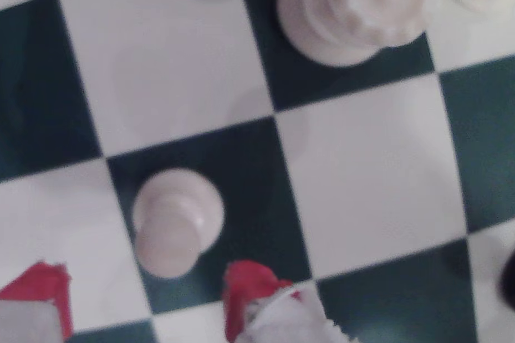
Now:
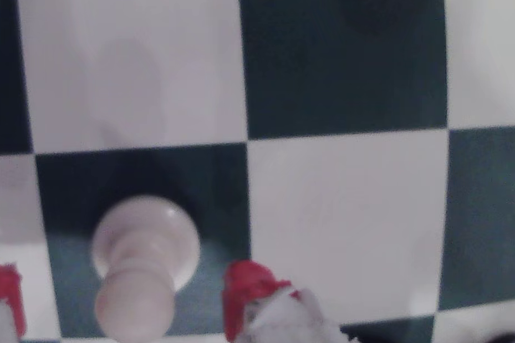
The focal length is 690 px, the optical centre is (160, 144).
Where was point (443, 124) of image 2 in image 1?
[307, 277]
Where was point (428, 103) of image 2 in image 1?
[290, 264]
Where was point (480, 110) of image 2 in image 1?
[339, 259]
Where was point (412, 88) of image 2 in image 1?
[273, 255]
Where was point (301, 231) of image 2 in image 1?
out of view
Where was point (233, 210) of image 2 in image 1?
out of view
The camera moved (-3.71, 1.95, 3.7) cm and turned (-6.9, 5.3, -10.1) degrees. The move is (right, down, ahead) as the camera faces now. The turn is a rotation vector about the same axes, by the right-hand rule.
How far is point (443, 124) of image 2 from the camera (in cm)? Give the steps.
Same point in image 1: (307, 277)
Lens distortion: too large to triangulate
Estimated depth ≈ 11.6 cm
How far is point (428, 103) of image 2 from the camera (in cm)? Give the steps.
Same point in image 1: (290, 264)
Lens distortion: too large to triangulate
Estimated depth ≈ 11.6 cm
